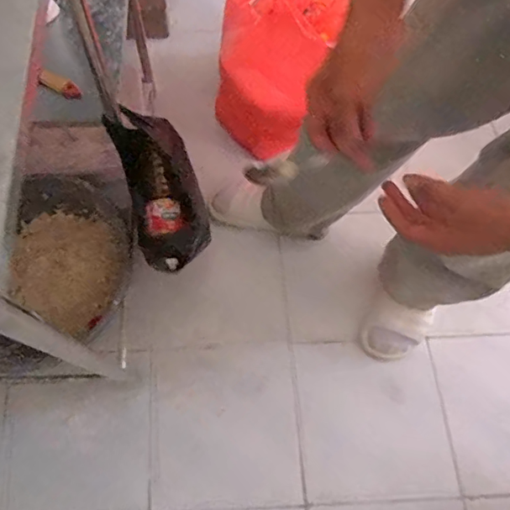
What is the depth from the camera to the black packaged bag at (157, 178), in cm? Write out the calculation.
Edges: (125, 106), (174, 272)
True size across the line of sight ≈ 30.5 cm
Size in pixels = √((174 - 125)² + (272 - 106)²) = 173 px
Focal length ≈ 480 px
Depth = focal length · true size / size in pixels = 480 · 30.5 / 173 = 84.6 cm
